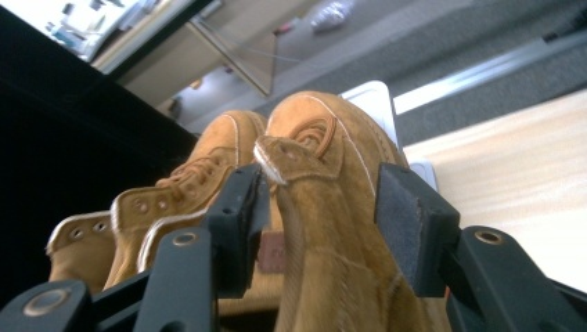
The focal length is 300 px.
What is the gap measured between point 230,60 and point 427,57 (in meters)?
1.049

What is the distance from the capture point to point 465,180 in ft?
1.232

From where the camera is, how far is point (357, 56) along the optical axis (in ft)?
5.193

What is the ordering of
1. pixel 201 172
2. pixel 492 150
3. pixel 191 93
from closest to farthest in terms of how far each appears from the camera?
1. pixel 201 172
2. pixel 492 150
3. pixel 191 93

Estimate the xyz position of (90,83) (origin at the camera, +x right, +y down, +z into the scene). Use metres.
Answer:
(-0.892, -0.364, 1.318)

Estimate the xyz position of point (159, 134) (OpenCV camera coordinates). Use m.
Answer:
(-0.675, -0.159, 1.526)

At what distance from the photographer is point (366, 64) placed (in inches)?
59.76

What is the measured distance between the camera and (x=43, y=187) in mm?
1093

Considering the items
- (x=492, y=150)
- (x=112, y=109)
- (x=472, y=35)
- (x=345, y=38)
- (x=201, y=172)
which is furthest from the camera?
(x=345, y=38)

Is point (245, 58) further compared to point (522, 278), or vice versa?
point (245, 58)

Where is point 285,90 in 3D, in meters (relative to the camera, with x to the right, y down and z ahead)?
(-0.041, -0.455, 1.815)

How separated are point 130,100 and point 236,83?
87.0 centimetres

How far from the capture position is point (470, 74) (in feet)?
3.792

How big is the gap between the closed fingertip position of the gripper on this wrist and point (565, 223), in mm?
330

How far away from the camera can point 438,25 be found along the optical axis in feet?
4.436

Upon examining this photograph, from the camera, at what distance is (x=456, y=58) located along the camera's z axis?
1.221m

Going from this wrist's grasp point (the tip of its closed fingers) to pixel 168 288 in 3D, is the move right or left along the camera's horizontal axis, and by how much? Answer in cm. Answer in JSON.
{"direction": "left", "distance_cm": 3.2}

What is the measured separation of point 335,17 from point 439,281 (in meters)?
1.972

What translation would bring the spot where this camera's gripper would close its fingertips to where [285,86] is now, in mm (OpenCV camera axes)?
(-51, -492, 1723)

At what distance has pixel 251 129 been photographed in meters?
0.320

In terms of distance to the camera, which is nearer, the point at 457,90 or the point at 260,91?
the point at 457,90

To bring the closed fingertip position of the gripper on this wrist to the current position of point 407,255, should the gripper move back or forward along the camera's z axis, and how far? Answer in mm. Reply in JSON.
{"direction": "back", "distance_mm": 32}

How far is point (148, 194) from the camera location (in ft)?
0.611

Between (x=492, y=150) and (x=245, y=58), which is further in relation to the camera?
(x=245, y=58)

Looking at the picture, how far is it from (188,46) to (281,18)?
0.568 m

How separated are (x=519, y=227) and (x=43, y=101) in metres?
1.521
